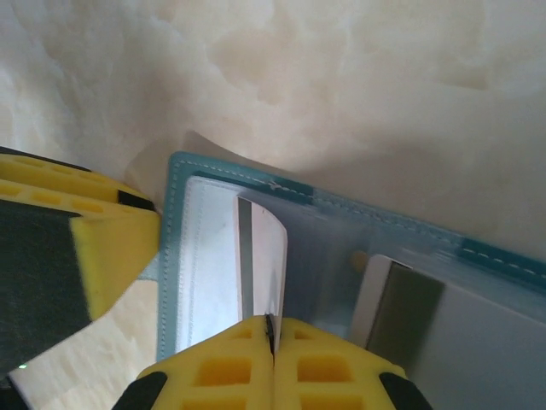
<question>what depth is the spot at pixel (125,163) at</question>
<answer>15.9 cm</answer>
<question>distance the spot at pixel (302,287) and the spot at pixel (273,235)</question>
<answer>2.0 cm</answer>
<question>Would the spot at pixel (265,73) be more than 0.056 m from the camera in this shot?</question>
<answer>Yep</answer>
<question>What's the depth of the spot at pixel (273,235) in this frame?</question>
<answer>11.0 cm</answer>
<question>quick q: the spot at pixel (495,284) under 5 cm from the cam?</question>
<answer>Nope</answer>
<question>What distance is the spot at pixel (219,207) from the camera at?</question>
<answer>12.5 cm</answer>
